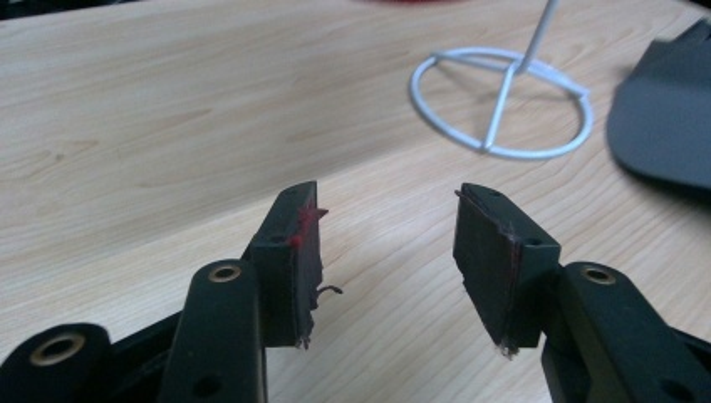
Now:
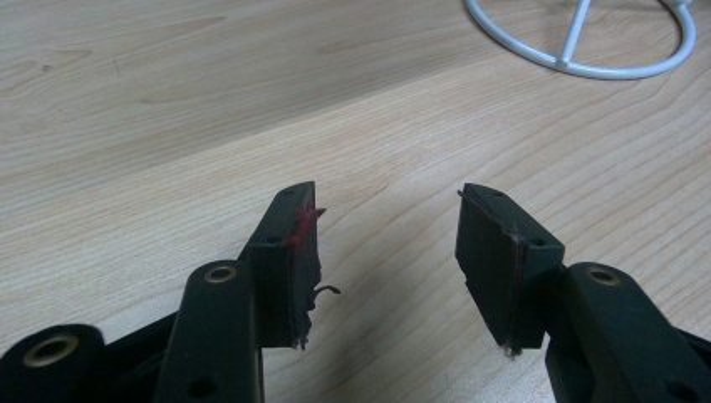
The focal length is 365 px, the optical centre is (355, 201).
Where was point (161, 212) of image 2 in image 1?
[156, 282]
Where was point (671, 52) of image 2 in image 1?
[573, 136]
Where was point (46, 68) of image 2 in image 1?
[59, 157]
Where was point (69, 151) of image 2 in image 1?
[78, 231]
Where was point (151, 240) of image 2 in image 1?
[147, 306]
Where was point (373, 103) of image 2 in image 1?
[332, 184]
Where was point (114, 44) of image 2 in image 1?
[117, 135]
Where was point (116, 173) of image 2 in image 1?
[118, 249]
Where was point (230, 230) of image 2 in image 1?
hidden
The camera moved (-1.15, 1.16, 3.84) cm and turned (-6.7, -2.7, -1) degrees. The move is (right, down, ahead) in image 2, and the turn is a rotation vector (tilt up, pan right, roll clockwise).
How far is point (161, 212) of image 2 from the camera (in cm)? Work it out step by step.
Match in image 1: (156, 282)
Lens distortion: small
With the camera's turn undone = (156, 282) rotated by (6.7, 2.7, 1) degrees = (180, 234)
Shift in y = 234 − 212 = 22 px
Pixels from centre = 234 − 201 = 33 px
Depth = (focal length × move down − pixels from centre × move ahead) ÷ shift = (365 × 1.16 − 33 × 3.84) ÷ 22 = (423.4 − 126.72) ÷ 22 = 296.68 ÷ 22 = 13.5 cm
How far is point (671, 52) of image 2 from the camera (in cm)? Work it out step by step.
Match in image 1: (573, 136)
Lens distortion: small
With the camera's turn undone = (573, 136) rotated by (6.7, 2.7, 1) degrees = (605, 92)
Shift in x = 605 − 671 = -66 px
Pixels from centre = 605 − 355 = 250 px
Depth = (focal length × move right − pixels from centre × move ahead) ÷ shift = (365 × (-1.15) − 250 × 3.84) ÷ (-66) = (-419.75 − 960) ÷ (-66) = -1379.75 ÷ (-66) = 20.9 cm
